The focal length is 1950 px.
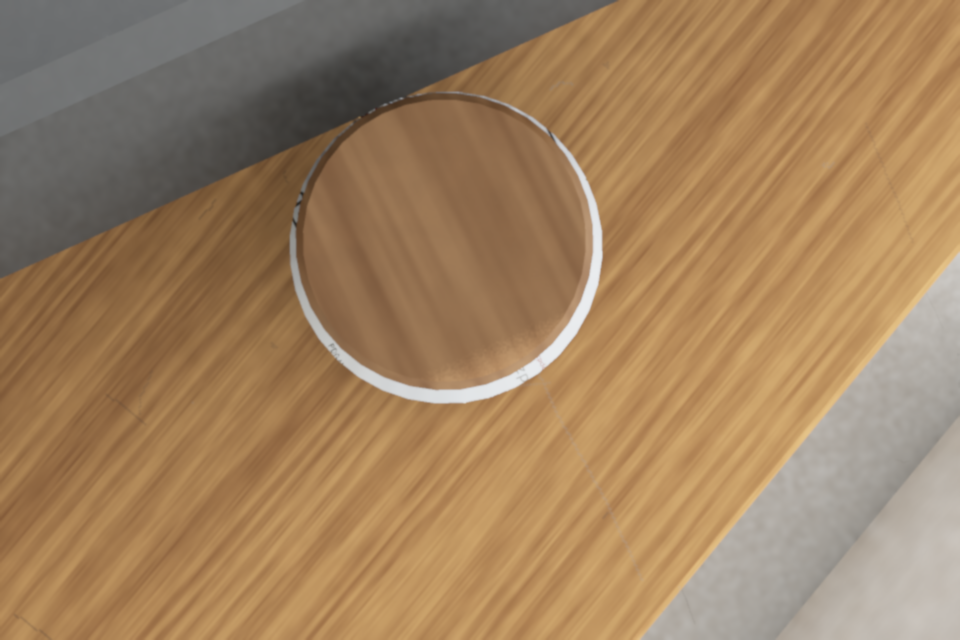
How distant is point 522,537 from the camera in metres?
0.572

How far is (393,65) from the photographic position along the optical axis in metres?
0.521

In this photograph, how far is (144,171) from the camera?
0.512 meters

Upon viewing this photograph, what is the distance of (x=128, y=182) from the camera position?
20.34 inches

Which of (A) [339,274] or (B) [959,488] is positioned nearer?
(A) [339,274]

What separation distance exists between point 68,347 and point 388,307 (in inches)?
5.81

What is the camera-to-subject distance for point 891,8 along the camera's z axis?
22.79 inches

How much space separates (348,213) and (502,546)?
14.5cm

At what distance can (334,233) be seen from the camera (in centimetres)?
46.7

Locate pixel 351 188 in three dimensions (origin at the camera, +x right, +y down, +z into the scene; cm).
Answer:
(-3.1, -3.1, 46.7)

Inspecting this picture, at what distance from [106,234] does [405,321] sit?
146mm

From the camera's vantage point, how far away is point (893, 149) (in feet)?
1.893

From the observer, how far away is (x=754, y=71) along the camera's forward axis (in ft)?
1.897

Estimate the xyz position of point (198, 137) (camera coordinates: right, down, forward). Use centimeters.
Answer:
(-7.2, -4.7, 49.9)

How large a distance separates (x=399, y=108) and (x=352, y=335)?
0.056 metres

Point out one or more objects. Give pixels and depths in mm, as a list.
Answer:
- jar (445, 247): 467 mm

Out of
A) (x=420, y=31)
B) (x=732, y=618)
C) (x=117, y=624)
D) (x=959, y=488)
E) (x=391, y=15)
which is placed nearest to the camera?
(x=391, y=15)

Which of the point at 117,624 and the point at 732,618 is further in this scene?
the point at 732,618
